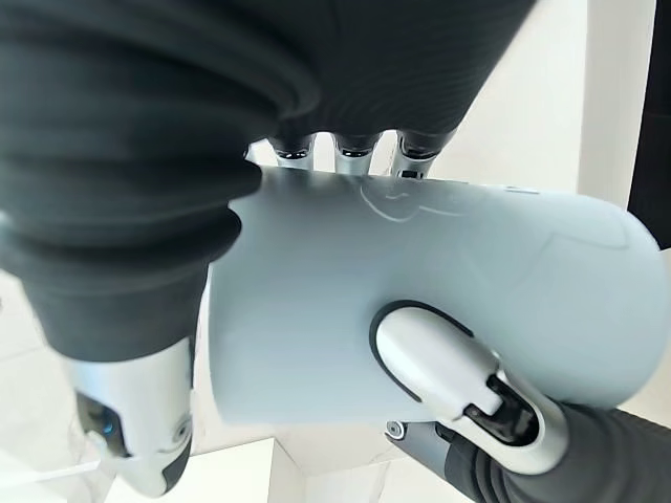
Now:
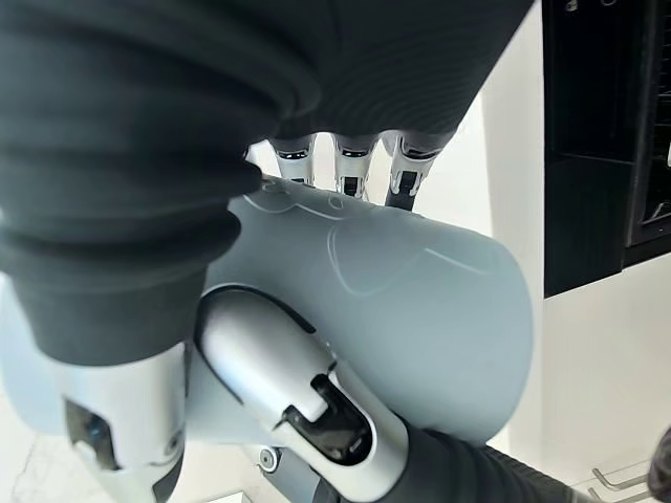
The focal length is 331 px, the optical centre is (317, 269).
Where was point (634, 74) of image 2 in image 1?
out of view
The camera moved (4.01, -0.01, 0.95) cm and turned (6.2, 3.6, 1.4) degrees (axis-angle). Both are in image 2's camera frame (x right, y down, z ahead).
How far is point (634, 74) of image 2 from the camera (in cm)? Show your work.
In image 1: out of view, so can't triangulate
Estimated depth ≈ 26.5 cm
